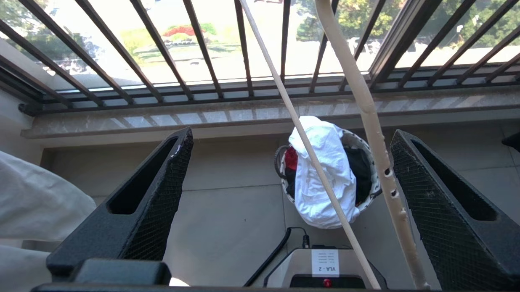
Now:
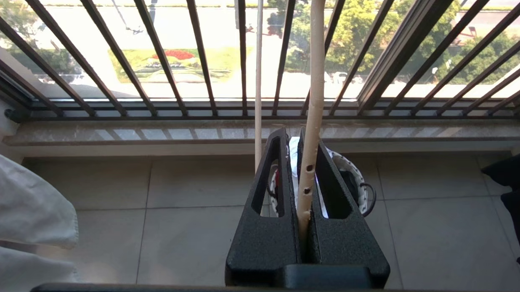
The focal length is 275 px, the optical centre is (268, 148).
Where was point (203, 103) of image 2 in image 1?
[208, 85]
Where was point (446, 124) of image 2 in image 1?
[466, 93]
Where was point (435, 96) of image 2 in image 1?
[455, 62]
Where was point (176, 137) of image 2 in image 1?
[186, 122]
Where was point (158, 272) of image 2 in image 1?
[178, 252]
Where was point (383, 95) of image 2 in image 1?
[397, 65]
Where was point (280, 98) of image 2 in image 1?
[286, 75]
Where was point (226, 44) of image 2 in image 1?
[223, 24]
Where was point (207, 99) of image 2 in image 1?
[210, 81]
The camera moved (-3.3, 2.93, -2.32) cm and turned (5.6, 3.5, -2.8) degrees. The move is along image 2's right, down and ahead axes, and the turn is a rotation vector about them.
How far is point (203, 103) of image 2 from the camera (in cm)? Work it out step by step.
Same point in image 1: (208, 85)
Lens distortion: small
Without the rotation = (208, 85) rotated by (-5.6, -3.5, 2.8) degrees = (194, 109)
Disparity in x = 194 - 203 = -9 px, too small to triangulate
Depth: about 113.7 cm
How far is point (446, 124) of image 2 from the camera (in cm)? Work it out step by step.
Same point in image 1: (466, 93)
Lens distortion: small
Without the rotation = (466, 93) rotated by (-5.6, -3.5, 2.8) degrees = (441, 131)
Disparity in y = 131 - 124 = 7 px, too small to triangulate
Depth: about 129.0 cm
